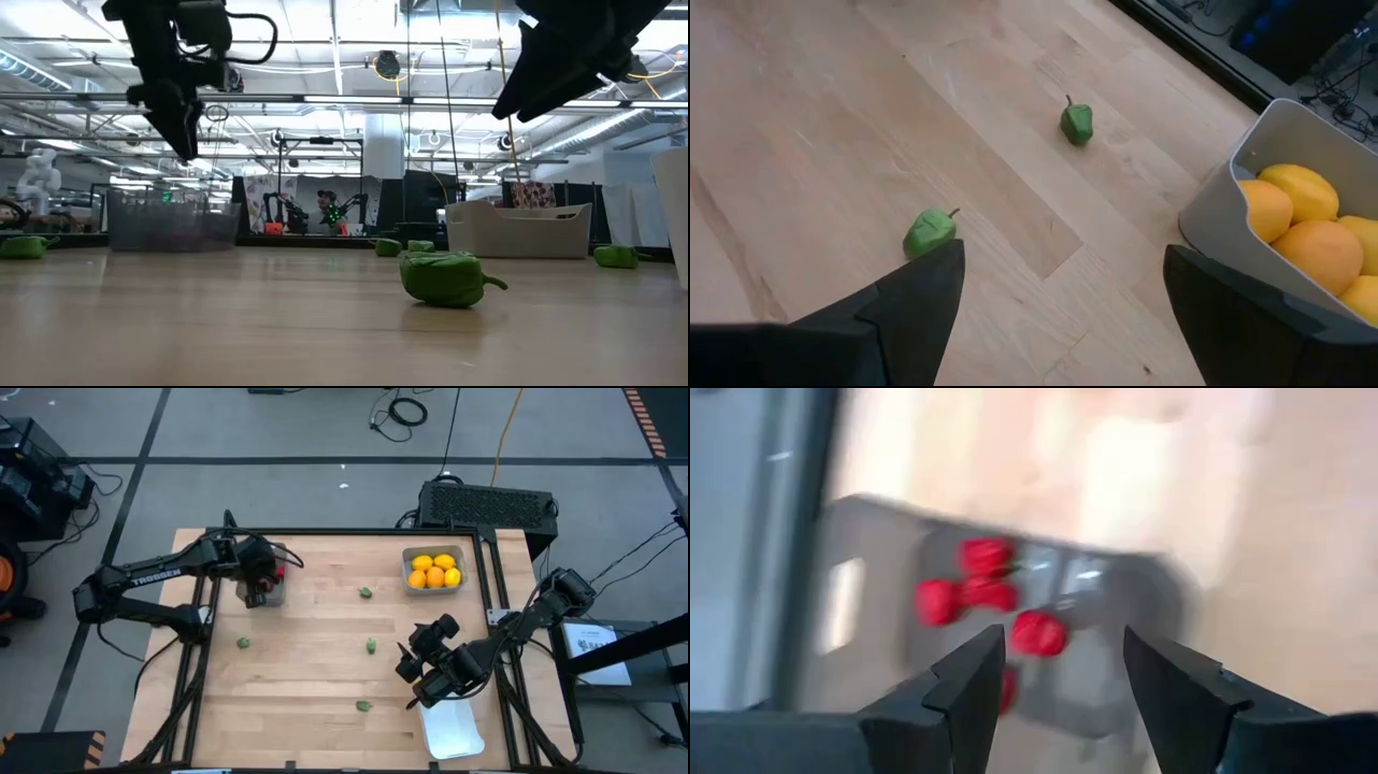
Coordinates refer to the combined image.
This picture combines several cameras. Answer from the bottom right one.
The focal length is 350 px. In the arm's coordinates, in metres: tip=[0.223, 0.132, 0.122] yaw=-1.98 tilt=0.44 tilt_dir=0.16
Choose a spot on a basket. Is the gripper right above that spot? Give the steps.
Basket: pixel (874, 571)
Going straight down, the gripper lands at: (1099, 616)
Error right in the picture: about -0.173 m
Error up in the picture: about 0.033 m
Picture right, in the arm's axes = (cos(yaw), sin(yaw)) = (cos(-1.98), sin(-1.98)) = (-0.398, -0.917)
Picture up, in the arm's axes = (-sin(yaw), cos(yaw)) = (0.917, -0.398)
Move = error right * picture right + error up * picture up = -0.173 * (-0.398, -0.917) + 0.033 * (0.917, -0.398) = (0.099, 0.146) m
Goal = tip + move = (0.223, 0.132) + (0.099, 0.146) = (0.322, 0.278) m
Length of the move = sqrt(0.099^2 + 0.146^2) = 0.176 m
Lined up (within 0.02 m)? 0.176 >= 0.02, so no
